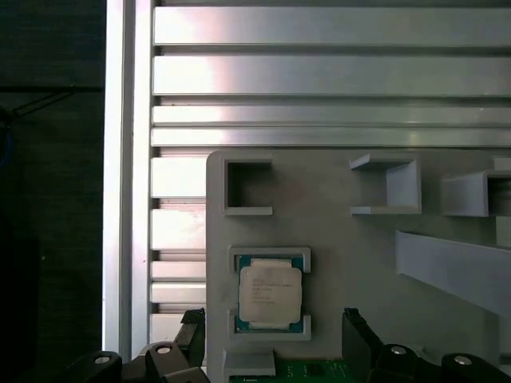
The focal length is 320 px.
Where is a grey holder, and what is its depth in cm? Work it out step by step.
Pixel: (474, 195)
Endpoints: (476, 172), (476, 215)
Span in the image = 215 - 172 = 43 px
Physical span ≈ 2.8 cm
Depth = focal length · physical span / span in the image = 320 · 2.8 / 43 = 20.8 cm
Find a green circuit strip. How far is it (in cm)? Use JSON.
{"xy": [314, 370], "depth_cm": 21.8}
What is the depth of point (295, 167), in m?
0.238
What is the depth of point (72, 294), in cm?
107.7
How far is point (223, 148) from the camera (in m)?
0.246
